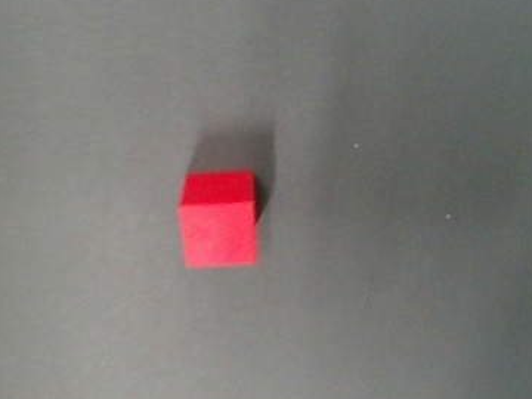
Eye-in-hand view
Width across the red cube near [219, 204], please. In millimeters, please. roughly 34mm
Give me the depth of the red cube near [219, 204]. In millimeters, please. roughly 257mm
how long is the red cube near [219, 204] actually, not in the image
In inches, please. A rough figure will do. roughly 2in
